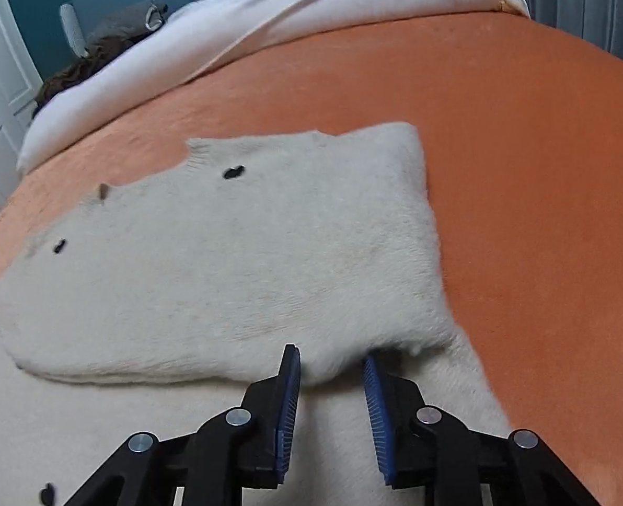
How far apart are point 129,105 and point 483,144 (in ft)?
2.420

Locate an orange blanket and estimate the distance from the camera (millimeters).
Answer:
(588,238), 142 millimeters

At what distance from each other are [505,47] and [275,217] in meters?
0.538

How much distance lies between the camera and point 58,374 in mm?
160

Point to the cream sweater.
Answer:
(369, 447)

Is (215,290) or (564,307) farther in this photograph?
(215,290)

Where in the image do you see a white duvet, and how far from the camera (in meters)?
(275, 24), 0.602 meters

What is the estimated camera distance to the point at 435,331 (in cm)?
11.7

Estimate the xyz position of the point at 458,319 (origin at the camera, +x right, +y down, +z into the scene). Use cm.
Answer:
(6.7, 3.0, 13.5)

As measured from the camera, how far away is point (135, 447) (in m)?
0.062

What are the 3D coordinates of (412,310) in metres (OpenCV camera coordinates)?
(0.040, 0.023, 0.124)

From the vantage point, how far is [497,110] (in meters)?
0.253

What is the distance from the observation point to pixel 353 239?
0.167 metres

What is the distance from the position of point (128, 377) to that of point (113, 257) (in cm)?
11.6

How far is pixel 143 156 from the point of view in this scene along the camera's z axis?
37.2cm

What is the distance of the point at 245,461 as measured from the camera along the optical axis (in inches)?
2.54

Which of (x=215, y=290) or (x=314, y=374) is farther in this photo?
(x=215, y=290)

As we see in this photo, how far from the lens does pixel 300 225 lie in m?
0.189

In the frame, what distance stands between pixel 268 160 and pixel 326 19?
2.017 feet

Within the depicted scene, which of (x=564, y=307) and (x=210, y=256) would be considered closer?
(x=564, y=307)
